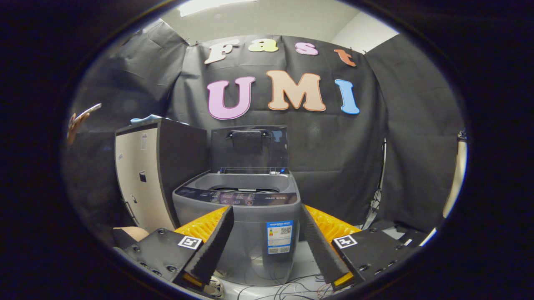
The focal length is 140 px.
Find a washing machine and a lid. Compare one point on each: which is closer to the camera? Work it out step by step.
Washing machine: pixel (247, 182), depth ~ 50.1 cm
Lid: pixel (249, 147), depth ~ 58.5 cm
Compare the depths: 50.1 < 58.5
Closer: washing machine
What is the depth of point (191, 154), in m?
0.476
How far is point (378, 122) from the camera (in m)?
0.744
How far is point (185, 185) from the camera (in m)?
0.391
